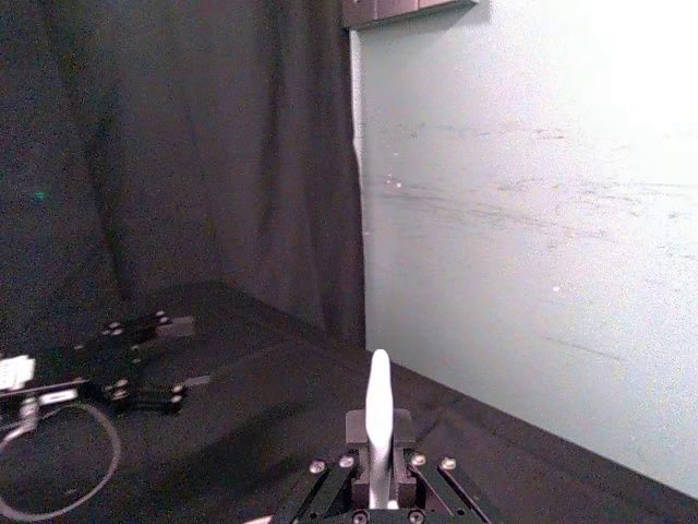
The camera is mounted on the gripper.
Relative to the camera, the point at x=136, y=431 sits at a depth of 45.6cm.
From the lens, the point at x=508, y=322 is about 77.4cm away.
Of the point at x=57, y=450 and the point at x=134, y=361, the one farther from the camera is the point at x=57, y=450.
From the viewpoint of this photo, the point at x=579, y=405 is 72.1cm away.
